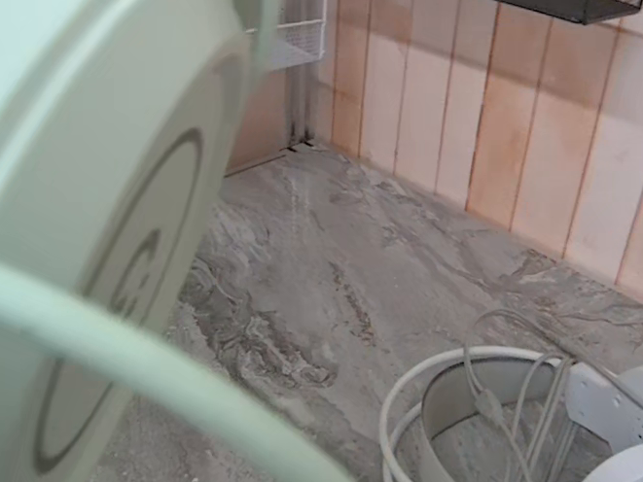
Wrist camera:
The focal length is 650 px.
> Can you tell me whether pixel <207, 320> or pixel <521, 250> is closer to the camera? Tell me briefly.
Going with pixel <207, 320>.
> Is the separation between pixel <378, 250> and the camera under 27 cm? Write 1 for yes and 0 for no.
0
> How far away from the viewer does pixel <574, 276> sit, in cm? Tell me briefly.
The camera is 64.4 cm from pixel <574, 276>.
> I want the one farther from the camera, pixel <568, 151> or pixel <318, 353>. Tell me briefly.
Pixel <568, 151> is further.
